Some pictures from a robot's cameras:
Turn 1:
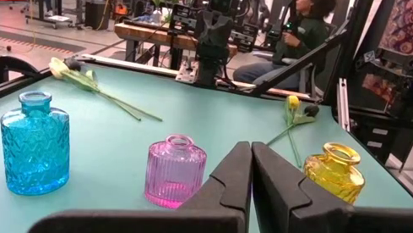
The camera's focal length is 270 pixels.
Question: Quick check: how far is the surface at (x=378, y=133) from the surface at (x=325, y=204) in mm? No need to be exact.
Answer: It comes to 876 millimetres.

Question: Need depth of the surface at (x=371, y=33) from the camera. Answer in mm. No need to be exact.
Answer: 2959 millimetres.

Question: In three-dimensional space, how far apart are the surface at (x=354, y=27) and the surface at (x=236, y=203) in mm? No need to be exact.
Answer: My estimate is 802 millimetres.

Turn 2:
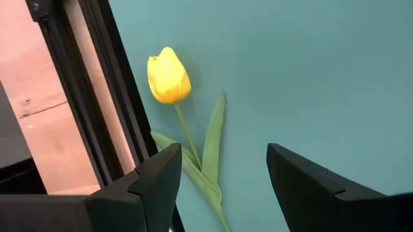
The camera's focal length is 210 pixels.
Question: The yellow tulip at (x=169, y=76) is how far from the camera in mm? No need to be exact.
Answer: Looks like 197 millimetres.

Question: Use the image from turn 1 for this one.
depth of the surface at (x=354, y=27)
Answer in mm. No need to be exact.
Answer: Somewhere near 706 millimetres.

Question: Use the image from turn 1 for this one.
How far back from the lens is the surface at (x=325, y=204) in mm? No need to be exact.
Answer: The depth is 59 millimetres.

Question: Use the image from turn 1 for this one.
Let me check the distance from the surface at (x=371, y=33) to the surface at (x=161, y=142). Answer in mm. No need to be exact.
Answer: They're about 3409 millimetres apart.

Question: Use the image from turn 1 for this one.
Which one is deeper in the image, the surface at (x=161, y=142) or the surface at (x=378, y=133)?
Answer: Farther: the surface at (x=378, y=133)

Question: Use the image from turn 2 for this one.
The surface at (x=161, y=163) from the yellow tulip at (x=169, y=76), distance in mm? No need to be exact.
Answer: They're about 132 millimetres apart.

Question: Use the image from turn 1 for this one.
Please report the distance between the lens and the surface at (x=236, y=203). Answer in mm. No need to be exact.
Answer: 60 millimetres.

